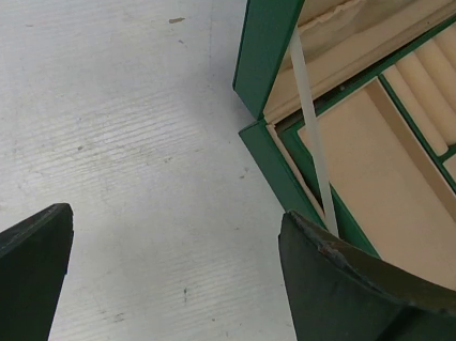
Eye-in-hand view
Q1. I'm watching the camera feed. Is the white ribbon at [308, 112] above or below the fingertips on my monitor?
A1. above

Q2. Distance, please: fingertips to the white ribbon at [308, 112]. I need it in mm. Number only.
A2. 92

